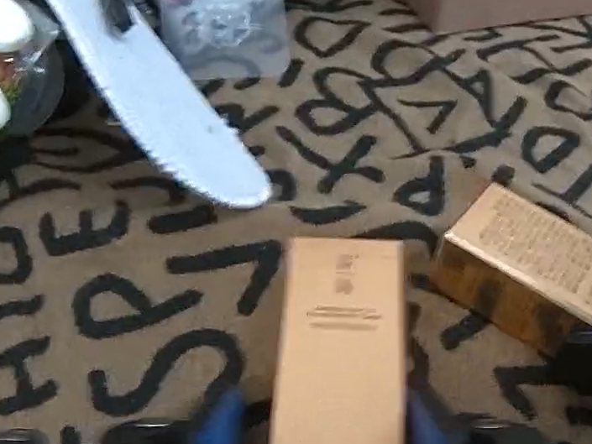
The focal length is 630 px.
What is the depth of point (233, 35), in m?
0.273
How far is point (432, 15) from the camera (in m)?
0.305
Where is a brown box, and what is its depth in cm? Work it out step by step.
Pixel: (339, 398)
Opposite edges: (275, 387), (405, 393)
Apparent span = sqrt((405 - 275)^2 + (393 - 387)^2) = 130 px
True span: about 3.1 cm
Distance from the camera = focal length * true span / apparent span = 630 * 3.1 / 130 = 15.0 cm
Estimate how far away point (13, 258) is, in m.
0.200
